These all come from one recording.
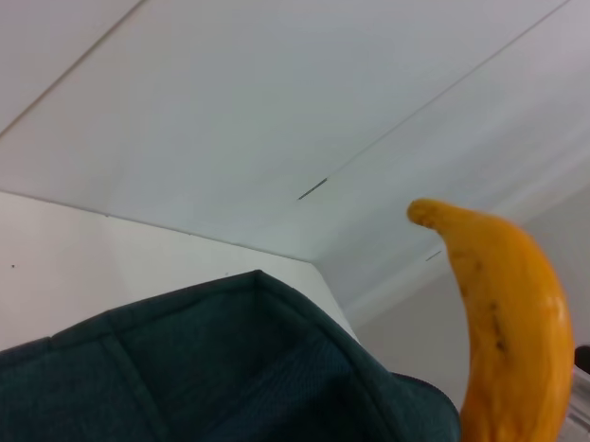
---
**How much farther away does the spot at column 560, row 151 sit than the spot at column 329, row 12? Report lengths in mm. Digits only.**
577

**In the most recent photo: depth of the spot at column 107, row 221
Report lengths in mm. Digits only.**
517

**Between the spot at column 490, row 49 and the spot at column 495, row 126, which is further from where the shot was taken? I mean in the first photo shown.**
spot at column 495, row 126

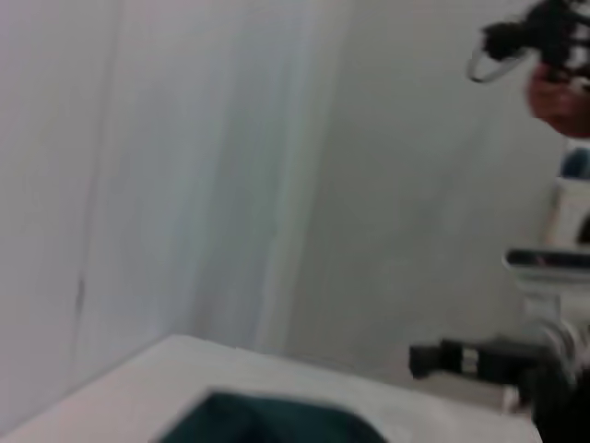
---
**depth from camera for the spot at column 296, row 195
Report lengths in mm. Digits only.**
1257

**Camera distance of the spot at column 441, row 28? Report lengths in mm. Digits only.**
1340

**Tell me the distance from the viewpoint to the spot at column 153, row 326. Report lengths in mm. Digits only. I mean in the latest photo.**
791

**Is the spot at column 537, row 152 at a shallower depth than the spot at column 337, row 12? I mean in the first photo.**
No.

